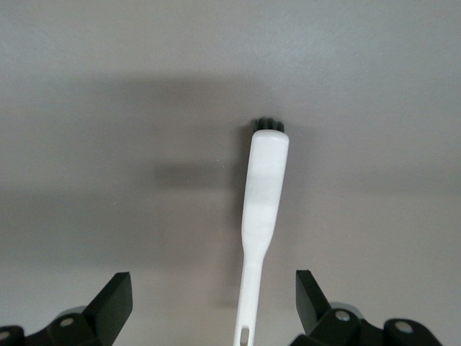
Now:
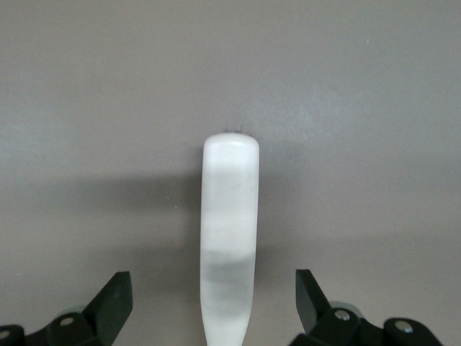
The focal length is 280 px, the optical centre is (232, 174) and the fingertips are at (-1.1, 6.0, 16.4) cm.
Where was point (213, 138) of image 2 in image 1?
[258, 130]
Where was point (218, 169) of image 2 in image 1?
[259, 163]
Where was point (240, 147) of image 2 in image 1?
[276, 142]
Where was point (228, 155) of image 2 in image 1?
[267, 148]
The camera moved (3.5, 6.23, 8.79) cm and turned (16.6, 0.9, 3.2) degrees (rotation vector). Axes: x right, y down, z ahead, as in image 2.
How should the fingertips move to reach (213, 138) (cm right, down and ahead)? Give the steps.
Same point in image 1: (258, 130)
Lens distortion: small
Corrected for the turn = (258, 130) rotated by (-16.6, -0.9, -3.2) degrees = (253, 210)
Parallax in y = 210 - 138 = 72 px
Pixels from centre = 210 - 174 = 36 px
Depth = (focal length * move down - pixels from centre * move ahead) / parallax = (280 * 6.23 - 36 * 8.79) / 72 = (1744.4 - 316.44) / 72 = 1427.96 / 72 = 19.8 cm
Right of the camera = (x - centre x) * depth / focal length = (213 - 232) * 19.8 / 280 = -1.3 cm
Down from the camera = (y - centre y) * depth / focal length = (138 - 174) * 19.8 / 280 = -2.5 cm
Offset = (right, down, depth) - fingertips = (-1.3, -2.5, 19.8) - (-1.1, 6.0, 16.4) = (-0.2, -8.5, 3.4) cm
Between the fingers? no
